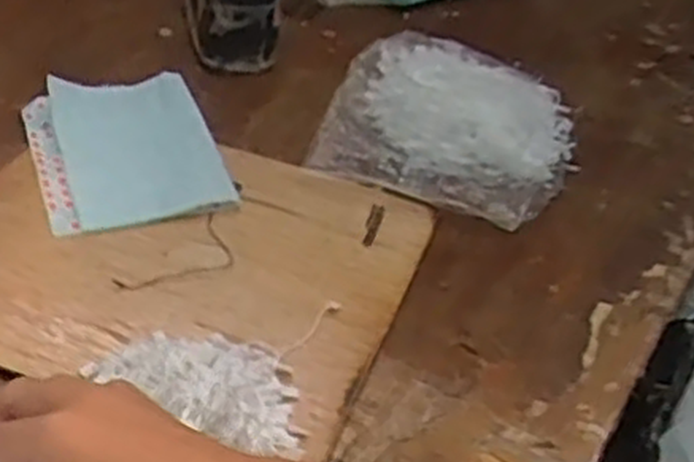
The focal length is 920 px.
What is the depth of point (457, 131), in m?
0.655
